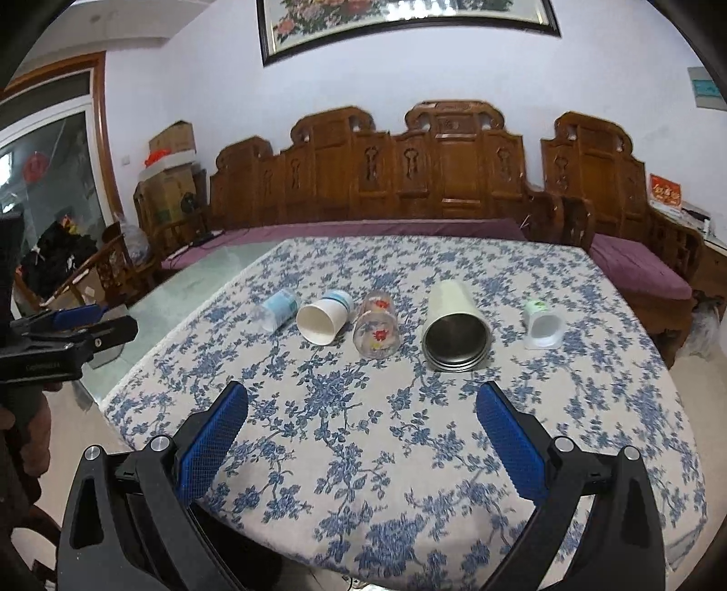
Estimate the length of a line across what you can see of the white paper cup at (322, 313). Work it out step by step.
Real span ≈ 6.0 cm
Edge pixels: (309, 304), (341, 327)
Apparent span = √((341 − 309)² + (327 − 304)²) = 39 px
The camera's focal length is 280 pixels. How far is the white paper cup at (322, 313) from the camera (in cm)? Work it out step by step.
Distance = focal length × real span / apparent span = 280 × 6.0 / 39 = 43.1 cm
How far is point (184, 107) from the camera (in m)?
1.563
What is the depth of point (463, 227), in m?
1.170
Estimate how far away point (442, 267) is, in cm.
62.4
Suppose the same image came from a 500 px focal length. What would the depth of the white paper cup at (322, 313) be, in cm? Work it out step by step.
Distance = focal length × real span / apparent span = 500 × 6.0 / 39 = 76.9 cm
